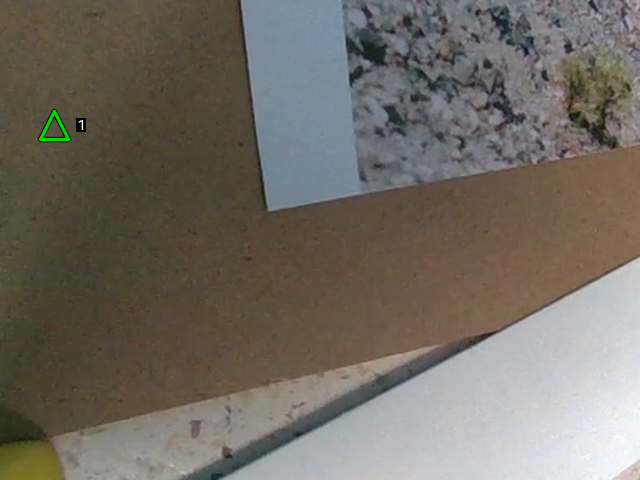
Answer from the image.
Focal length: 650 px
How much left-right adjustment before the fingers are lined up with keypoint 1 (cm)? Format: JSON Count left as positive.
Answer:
{"left_cm": 4.2}
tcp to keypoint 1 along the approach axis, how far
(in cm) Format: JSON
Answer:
{"answer_cm": 1.3}
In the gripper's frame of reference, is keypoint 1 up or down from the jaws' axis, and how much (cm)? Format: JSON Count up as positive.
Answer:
{"up_cm": 4.8}
